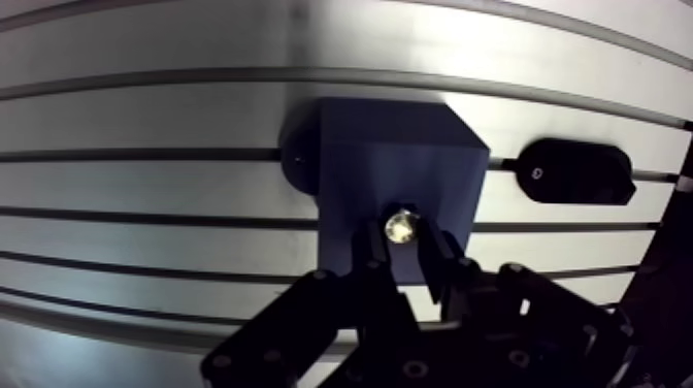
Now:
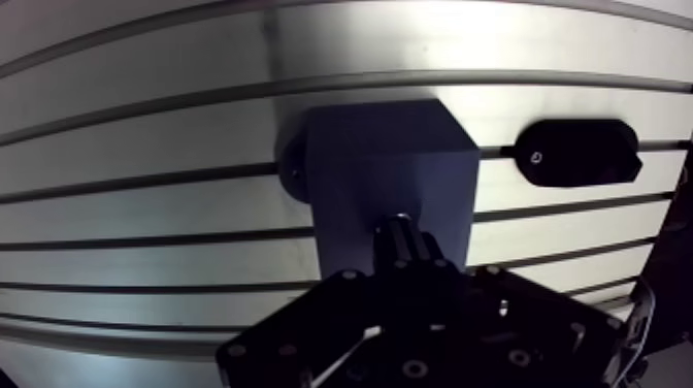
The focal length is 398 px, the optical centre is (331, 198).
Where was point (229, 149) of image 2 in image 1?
[238, 130]
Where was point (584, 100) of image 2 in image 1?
[585, 124]
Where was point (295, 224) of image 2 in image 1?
[294, 215]
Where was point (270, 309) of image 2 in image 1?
[258, 305]
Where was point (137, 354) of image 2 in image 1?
[109, 337]
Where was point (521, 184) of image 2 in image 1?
[519, 198]
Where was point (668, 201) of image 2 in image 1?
[653, 232]
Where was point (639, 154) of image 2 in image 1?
[633, 180]
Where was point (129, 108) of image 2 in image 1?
[141, 77]
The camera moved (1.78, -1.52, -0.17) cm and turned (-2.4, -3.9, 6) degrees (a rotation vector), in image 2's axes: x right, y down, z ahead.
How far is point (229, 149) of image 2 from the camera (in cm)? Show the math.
In image 1: (238, 130)
Lens distortion: small
Without the rotation = (238, 130) rotated by (2.4, 3.9, -6) degrees = (258, 122)
Parallax in x = 258 - 229 = 29 px
Pixels from centre = 258 - 331 = -73 px
Depth = (focal length * move right - pixels from centre * move ahead) / parallax = (398 * 1.78 - (-73) * (-0.17)) / 29 = (708.44 - 12.41) / 29 = 696.03 / 29 = 24.0 cm
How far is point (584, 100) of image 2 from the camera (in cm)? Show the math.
In image 1: (585, 124)
Lens distortion: too large to triangulate
Depth ~ 21.5 cm
